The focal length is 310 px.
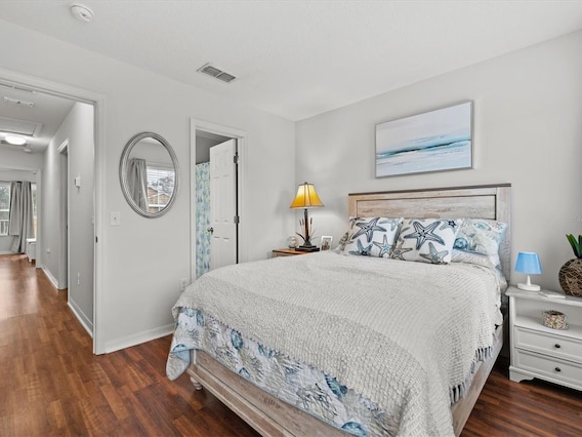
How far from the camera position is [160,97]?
289 centimetres

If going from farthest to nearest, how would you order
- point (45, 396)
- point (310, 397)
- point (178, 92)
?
point (178, 92)
point (45, 396)
point (310, 397)

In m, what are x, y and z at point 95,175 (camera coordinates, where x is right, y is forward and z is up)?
(-1.60, 2.52, 0.35)

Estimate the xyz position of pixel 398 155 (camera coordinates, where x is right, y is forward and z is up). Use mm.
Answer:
(1077, 3193, 637)

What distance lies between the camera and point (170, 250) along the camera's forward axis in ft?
9.74

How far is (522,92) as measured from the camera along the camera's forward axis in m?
2.51

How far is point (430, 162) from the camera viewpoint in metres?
2.96

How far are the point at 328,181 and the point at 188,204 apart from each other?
1719 millimetres

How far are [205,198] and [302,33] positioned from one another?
9.20 feet

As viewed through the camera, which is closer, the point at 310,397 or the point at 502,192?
the point at 310,397

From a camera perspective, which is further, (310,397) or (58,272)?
(58,272)

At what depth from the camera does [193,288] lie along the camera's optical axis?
6.36 ft

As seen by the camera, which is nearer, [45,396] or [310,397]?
[310,397]

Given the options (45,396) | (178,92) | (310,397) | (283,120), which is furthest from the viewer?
(283,120)

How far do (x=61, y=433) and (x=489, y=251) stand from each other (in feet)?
9.43

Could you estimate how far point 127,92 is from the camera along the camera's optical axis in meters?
2.67

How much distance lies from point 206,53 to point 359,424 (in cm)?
267

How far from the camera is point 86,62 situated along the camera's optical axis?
2.43m

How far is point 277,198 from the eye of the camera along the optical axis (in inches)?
160

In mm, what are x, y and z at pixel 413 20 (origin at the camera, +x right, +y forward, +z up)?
(824, 2139, 1340)

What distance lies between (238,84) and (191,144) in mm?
760

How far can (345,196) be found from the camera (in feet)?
12.1

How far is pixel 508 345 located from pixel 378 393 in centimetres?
207
